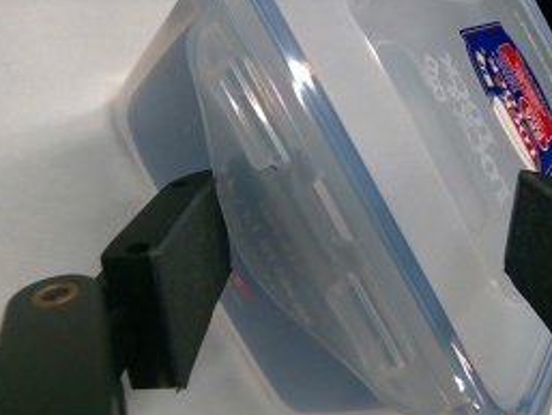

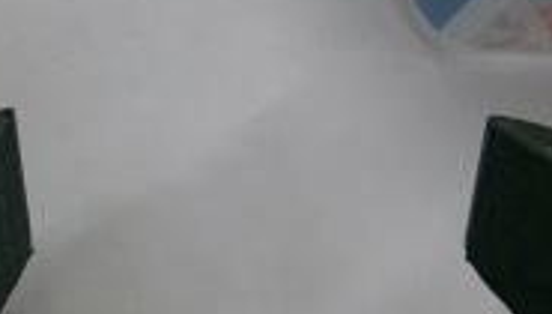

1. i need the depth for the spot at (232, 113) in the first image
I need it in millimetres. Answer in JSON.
{"estimate_mm": 92}
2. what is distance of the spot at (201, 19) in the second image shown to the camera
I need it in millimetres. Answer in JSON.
{"estimate_mm": 168}
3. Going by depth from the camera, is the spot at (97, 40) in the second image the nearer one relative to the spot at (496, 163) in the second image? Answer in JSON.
{"estimate": false}
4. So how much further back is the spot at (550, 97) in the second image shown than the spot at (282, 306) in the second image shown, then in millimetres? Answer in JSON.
{"estimate_mm": 68}
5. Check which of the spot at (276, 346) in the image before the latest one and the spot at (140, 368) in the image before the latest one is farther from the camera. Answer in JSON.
{"estimate": "spot at (276, 346) in the image before the latest one"}
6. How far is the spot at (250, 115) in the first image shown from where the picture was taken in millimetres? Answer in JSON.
{"estimate_mm": 90}
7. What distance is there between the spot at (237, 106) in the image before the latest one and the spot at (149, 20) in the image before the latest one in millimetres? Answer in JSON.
{"estimate_mm": 87}
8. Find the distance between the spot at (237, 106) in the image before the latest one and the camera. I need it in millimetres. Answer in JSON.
{"estimate_mm": 91}
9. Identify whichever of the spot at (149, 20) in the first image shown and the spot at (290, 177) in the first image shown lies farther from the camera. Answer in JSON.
{"estimate": "spot at (149, 20) in the first image shown"}
